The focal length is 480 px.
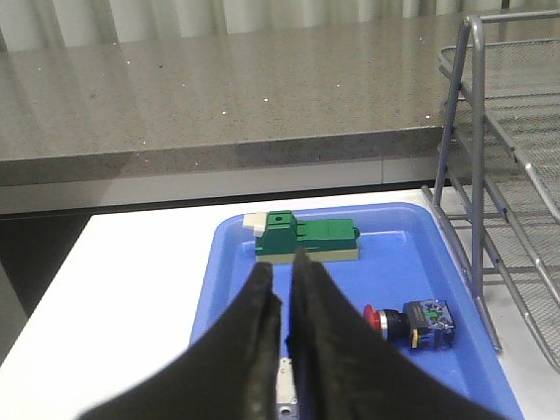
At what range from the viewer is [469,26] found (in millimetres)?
404

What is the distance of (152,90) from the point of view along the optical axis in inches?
33.13

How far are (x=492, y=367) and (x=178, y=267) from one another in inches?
13.68

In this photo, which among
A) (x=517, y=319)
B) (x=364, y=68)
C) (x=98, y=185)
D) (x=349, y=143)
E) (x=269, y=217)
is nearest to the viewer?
(x=517, y=319)

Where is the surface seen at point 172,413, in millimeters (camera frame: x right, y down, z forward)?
(-13, 24, 60)

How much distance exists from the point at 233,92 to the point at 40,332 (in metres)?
0.458

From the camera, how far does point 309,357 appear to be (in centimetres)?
8.8

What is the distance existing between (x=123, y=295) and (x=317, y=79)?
1.546 ft

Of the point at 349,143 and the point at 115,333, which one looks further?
the point at 349,143

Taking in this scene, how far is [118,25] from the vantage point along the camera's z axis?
1126mm

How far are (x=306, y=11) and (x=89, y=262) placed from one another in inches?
30.16

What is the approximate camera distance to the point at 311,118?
0.677 meters

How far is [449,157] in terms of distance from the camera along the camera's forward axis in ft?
1.822

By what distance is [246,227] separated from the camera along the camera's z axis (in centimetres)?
54.8

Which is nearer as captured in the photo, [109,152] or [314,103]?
[109,152]

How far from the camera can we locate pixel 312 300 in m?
0.097

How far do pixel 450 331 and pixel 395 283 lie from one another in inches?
3.68

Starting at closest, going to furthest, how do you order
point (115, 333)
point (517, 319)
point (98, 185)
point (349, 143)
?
point (517, 319) < point (115, 333) < point (349, 143) < point (98, 185)

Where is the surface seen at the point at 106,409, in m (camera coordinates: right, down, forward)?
(-0.021, 0.024, 0.061)

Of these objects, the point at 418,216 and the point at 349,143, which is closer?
the point at 418,216

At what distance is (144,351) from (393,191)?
14.96 inches

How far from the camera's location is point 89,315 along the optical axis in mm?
528

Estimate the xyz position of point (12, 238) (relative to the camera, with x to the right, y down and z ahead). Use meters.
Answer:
(-0.396, 0.041, 0.738)
